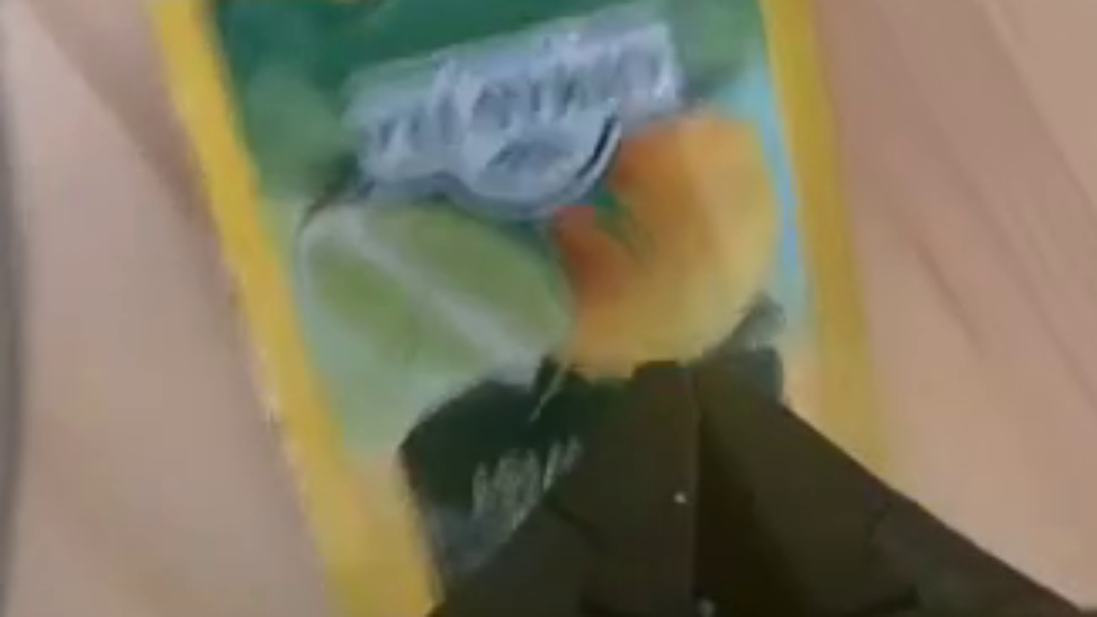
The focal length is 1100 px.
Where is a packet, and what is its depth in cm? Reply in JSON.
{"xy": [514, 136], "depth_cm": 11.1}
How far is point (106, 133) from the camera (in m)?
0.111
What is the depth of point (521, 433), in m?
0.119
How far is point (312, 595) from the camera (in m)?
0.125
